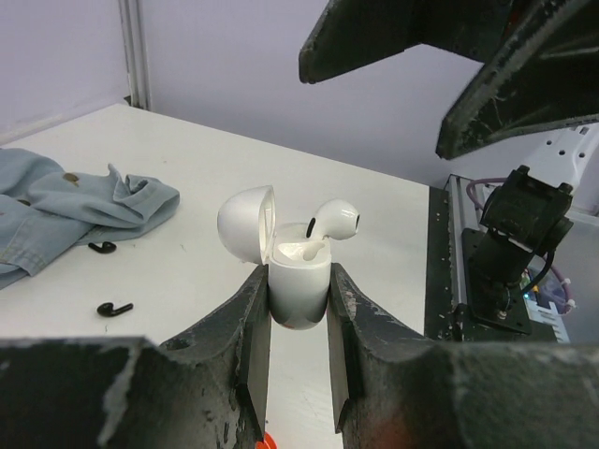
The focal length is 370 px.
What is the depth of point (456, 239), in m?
0.562
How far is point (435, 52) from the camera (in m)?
0.642
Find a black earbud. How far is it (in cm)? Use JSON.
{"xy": [107, 311], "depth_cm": 35.8}
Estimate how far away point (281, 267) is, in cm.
11.1
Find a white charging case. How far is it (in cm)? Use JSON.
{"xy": [298, 261], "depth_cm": 11.3}
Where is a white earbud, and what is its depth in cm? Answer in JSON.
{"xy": [335, 219], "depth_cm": 13.0}
